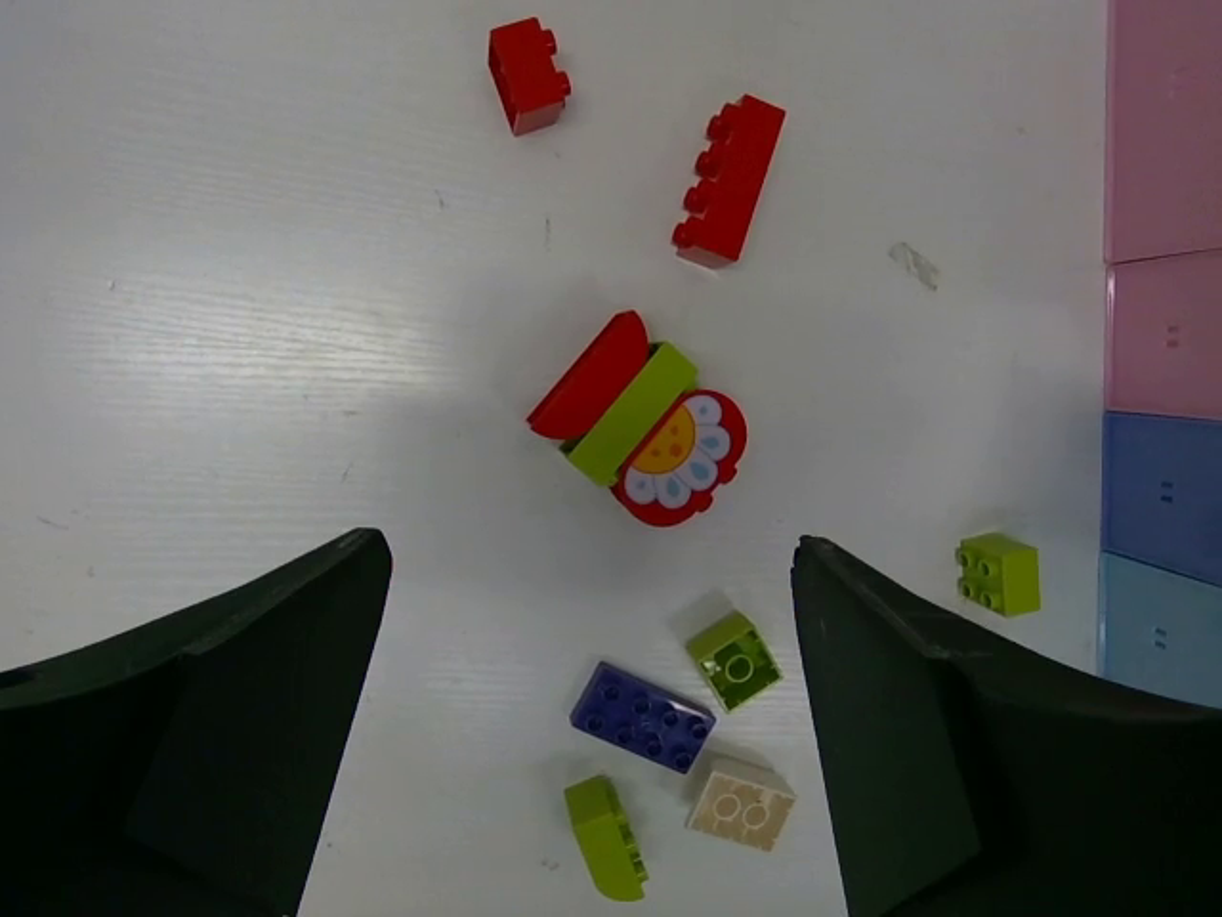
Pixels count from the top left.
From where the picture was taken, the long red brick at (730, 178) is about 0.301 m away.
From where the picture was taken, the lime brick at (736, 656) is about 0.342 m away.
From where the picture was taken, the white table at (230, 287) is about 0.300 m away.
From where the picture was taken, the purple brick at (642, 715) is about 0.347 m away.
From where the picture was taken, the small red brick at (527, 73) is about 0.281 m away.
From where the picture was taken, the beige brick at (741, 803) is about 0.354 m away.
